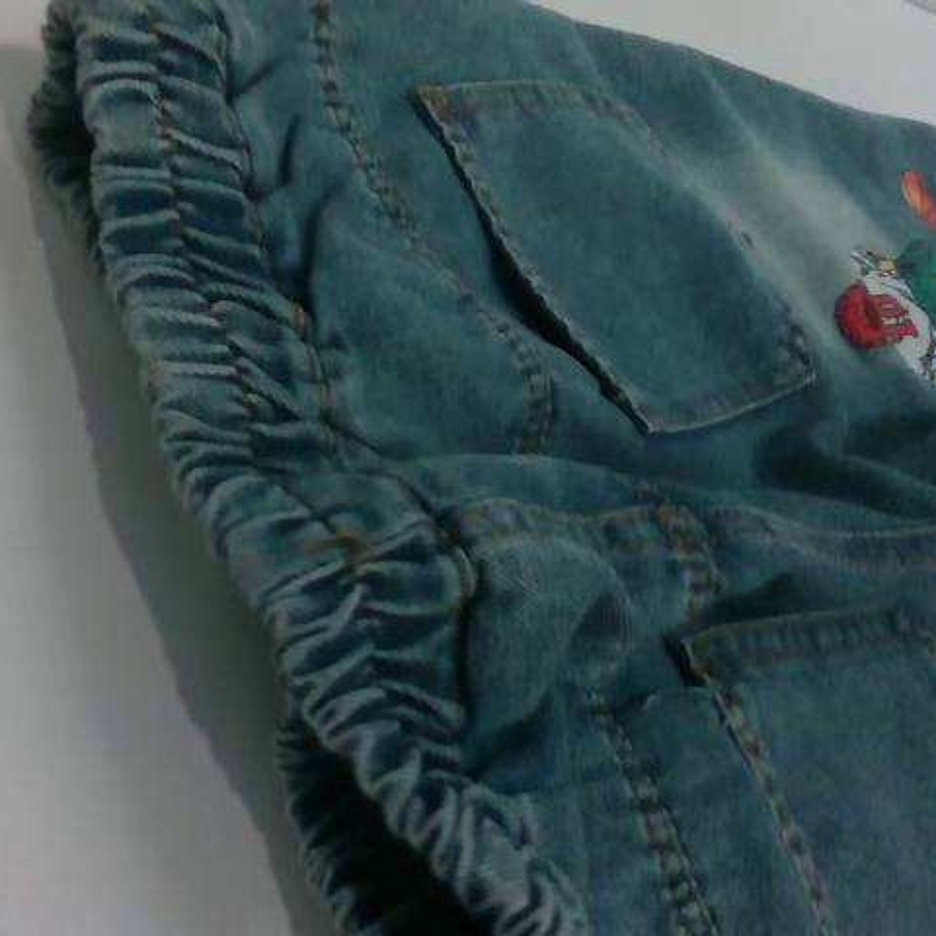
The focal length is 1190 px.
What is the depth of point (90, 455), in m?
0.24
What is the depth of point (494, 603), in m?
0.23
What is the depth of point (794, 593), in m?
0.28
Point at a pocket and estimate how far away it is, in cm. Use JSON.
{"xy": [650, 283], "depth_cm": 37.4}
